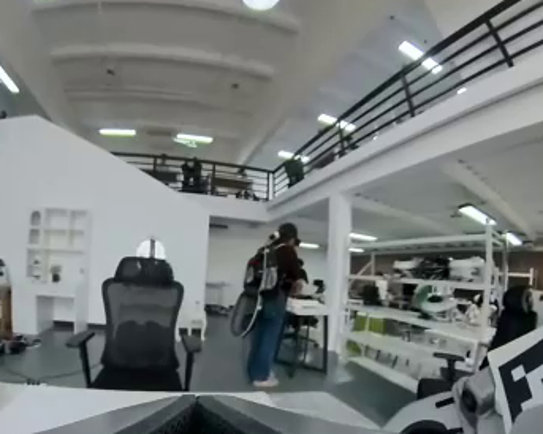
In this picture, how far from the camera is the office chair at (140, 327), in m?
1.123 m
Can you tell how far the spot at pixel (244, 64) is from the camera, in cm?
533.8 cm
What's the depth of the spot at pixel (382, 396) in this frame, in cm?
193.0 cm
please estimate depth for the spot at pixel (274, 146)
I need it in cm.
808.3 cm
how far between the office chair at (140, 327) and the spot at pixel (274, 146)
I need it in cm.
758.5 cm
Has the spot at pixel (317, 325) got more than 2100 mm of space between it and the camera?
Yes
